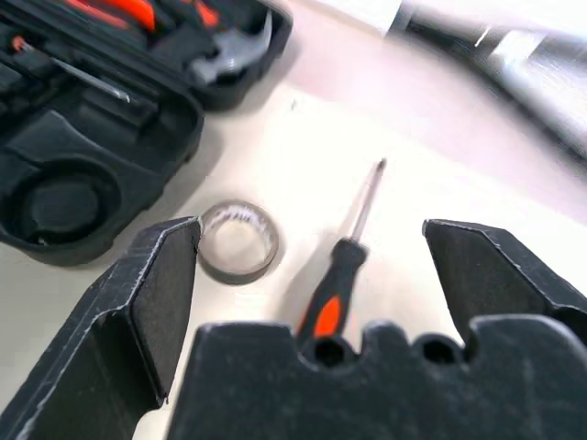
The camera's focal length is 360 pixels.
Give me the direct distance from the thin screwdriver shaft seen at [74, 69] to pixel [470, 251]. Measure in m. Format: JSON
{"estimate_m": 0.260}
Please give distance of pixel [55, 171] from pixel [139, 298]. Measure in m. Format: JSON
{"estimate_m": 0.179}
What is the depth value of the thin screwdriver shaft seen at [74, 69] (m)? Format: JSON
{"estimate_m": 0.236}
